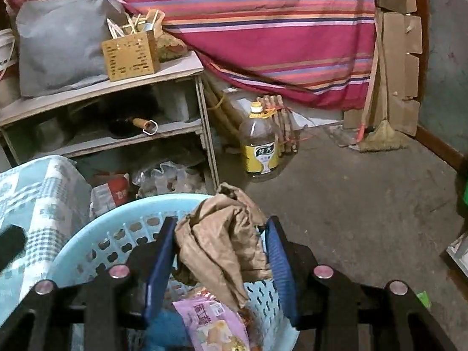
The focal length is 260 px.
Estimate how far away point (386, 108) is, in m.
1.255
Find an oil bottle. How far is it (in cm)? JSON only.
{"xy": [260, 145], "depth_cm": 105.9}
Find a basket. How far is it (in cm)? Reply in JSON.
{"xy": [107, 240], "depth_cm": 28.5}
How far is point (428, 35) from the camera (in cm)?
91.8
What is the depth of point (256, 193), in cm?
107.7
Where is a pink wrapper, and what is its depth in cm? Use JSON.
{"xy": [217, 334], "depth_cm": 25.2}
